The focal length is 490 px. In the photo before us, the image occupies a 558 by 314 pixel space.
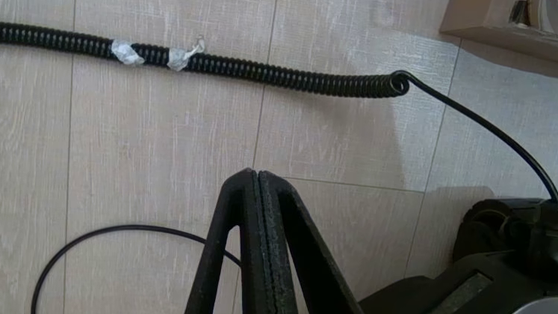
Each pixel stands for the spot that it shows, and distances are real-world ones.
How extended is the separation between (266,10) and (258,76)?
2.80 inches

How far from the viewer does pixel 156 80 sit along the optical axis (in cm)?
52.0

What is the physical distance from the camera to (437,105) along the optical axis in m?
0.58

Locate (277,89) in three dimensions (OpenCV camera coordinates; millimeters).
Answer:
(-4, -72, 544)

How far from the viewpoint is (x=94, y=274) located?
1.772 feet

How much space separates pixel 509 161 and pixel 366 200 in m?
0.17

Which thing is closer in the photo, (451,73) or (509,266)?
(509,266)

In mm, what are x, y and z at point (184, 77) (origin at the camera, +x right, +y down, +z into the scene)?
(-102, -85, 525)

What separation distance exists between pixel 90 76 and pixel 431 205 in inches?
16.25

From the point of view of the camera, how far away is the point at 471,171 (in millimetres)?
594

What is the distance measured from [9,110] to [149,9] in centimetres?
18.6

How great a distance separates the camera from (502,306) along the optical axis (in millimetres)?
361

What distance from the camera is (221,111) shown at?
538 mm

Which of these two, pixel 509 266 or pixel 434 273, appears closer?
pixel 509 266

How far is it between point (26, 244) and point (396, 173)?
1.427 ft

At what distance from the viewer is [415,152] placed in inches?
22.82

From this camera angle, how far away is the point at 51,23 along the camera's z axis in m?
0.49

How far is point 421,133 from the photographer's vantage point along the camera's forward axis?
0.58 m

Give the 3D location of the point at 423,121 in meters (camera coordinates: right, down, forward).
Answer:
(0.159, -0.038, 0.576)

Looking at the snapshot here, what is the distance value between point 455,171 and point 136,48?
38.2cm
